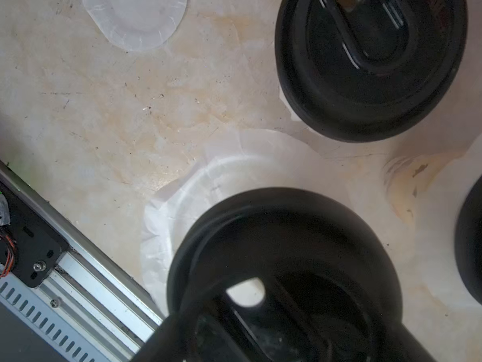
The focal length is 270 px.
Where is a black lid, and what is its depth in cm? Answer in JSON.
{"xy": [368, 61], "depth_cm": 11.7}
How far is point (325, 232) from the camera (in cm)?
9.0
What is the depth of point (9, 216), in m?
0.318
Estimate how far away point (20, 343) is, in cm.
34.9
